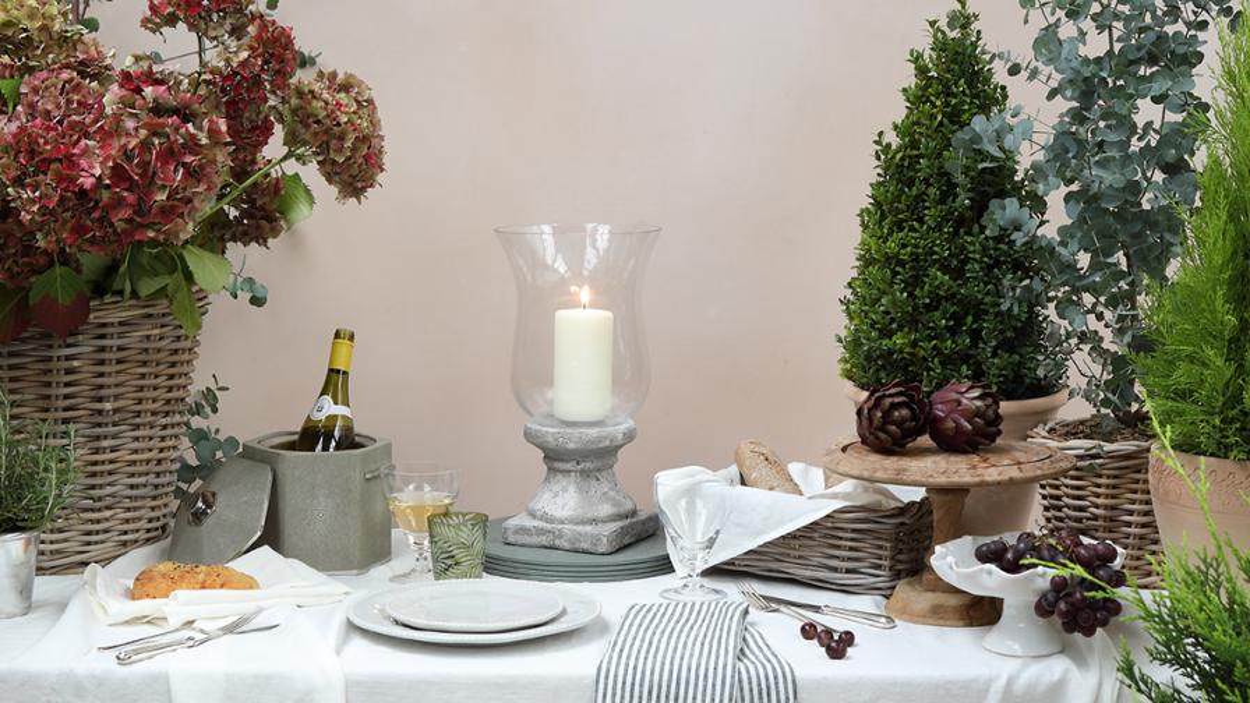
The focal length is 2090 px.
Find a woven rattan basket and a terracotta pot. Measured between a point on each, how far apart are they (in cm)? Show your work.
Woven rattan basket: at (850, 548), depth ≈ 268.7 cm
Terracotta pot: at (1003, 497), depth ≈ 276.7 cm
Gap in the image plane ≈ 22.1 cm
Depth gap = 276.7 − 268.7 = 8.0 cm
Distance = √(gap in the image plane² + depth gap²) = √(22.1² + 8.0²) = 23.5 cm
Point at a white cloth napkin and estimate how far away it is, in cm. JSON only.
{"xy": [214, 603], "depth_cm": 256.4}
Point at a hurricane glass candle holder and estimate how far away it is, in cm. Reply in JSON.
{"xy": [579, 377], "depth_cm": 279.2}
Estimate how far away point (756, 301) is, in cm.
354.3
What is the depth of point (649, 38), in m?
3.484
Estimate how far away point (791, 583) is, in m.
2.739
